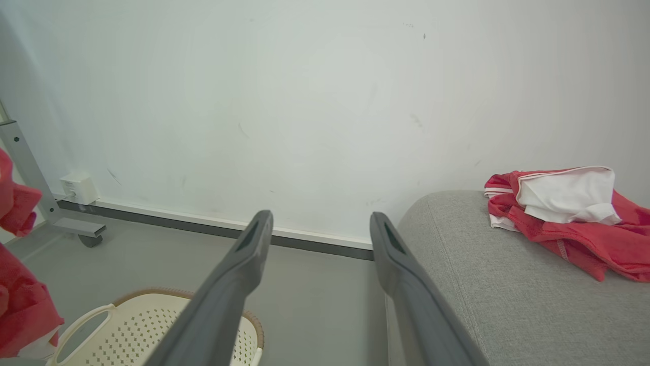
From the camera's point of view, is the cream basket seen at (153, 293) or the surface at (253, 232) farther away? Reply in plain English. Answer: Looking at the surface at (253, 232) and the cream basket seen at (153, 293), the one further back is the cream basket seen at (153, 293).
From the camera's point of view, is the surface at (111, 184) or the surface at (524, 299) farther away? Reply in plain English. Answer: Looking at the surface at (524, 299) and the surface at (111, 184), the one further back is the surface at (111, 184).
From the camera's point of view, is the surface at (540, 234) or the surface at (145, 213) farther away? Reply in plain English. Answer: Looking at the surface at (145, 213) and the surface at (540, 234), the one further back is the surface at (145, 213).
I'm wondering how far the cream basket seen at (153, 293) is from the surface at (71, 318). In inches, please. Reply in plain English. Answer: The distance from the surface at (71, 318) to the cream basket seen at (153, 293) is 11.9 in.
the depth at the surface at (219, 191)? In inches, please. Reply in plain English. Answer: In camera coordinates, the surface at (219, 191) has a depth of 29.3 in.
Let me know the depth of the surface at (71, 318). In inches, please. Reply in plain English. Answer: The distance between the lens and the surface at (71, 318) is 21.5 in.
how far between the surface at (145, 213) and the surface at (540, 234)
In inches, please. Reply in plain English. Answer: The vector from the surface at (145, 213) to the surface at (540, 234) has a length of 40.3 in.
